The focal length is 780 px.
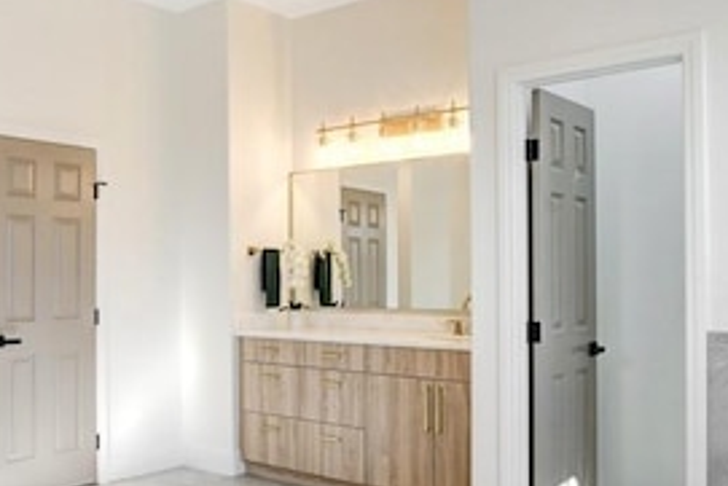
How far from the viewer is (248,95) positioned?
17.4 feet

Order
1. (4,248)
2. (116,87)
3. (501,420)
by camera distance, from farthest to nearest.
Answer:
1. (116,87)
2. (4,248)
3. (501,420)

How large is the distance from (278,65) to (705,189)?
10.9ft

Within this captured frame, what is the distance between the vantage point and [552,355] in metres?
3.62

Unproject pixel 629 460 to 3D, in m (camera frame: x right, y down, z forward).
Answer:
(1.37, 1.15, 4.29)

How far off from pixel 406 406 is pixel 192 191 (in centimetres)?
213

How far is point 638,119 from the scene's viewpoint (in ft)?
14.3

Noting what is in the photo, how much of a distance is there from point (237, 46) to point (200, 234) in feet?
4.23

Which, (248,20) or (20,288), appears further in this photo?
(248,20)

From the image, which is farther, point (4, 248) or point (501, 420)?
point (4, 248)

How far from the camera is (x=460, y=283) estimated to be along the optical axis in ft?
15.1

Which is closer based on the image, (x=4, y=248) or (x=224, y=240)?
(x=4, y=248)

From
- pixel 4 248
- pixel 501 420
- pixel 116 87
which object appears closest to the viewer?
pixel 501 420

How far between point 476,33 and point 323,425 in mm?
2414

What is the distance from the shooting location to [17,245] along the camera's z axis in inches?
171

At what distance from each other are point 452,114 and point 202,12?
185 centimetres

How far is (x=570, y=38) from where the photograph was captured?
11.1ft

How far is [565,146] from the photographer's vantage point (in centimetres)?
382

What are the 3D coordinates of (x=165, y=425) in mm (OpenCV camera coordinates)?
(-1387, 1269, 5200)

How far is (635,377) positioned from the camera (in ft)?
14.0

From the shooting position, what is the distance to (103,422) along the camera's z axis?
477 cm

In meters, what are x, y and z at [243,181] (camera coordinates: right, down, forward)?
(-0.83, -0.41, 5.21)

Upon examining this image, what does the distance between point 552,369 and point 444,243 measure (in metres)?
1.32
